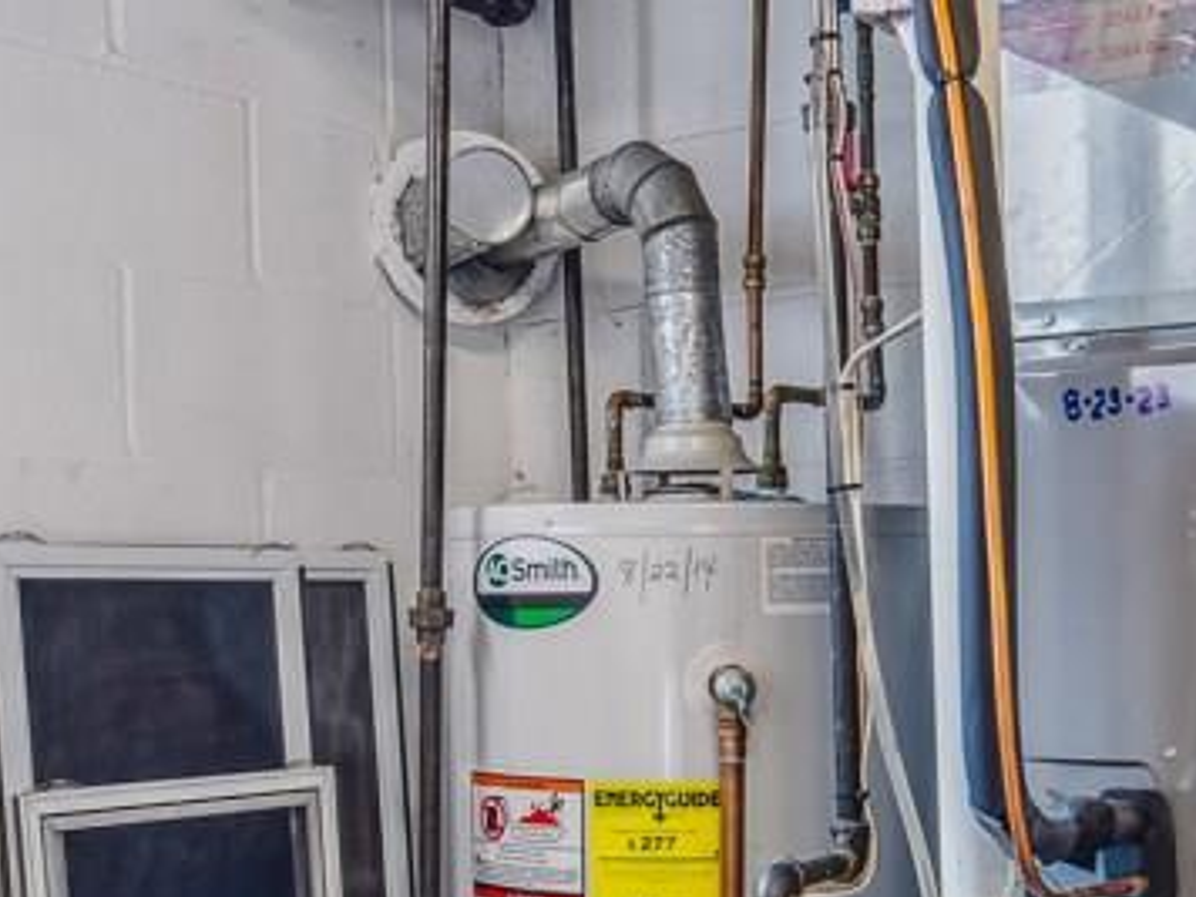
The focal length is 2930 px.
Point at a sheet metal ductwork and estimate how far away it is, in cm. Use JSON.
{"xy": [666, 283], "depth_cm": 302.1}
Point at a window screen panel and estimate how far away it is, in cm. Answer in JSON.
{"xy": [354, 771], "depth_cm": 310.4}
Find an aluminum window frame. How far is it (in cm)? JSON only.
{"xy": [381, 737], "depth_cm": 312.3}
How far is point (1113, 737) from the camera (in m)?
2.456
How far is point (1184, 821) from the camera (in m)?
2.433
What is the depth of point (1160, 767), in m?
2.437
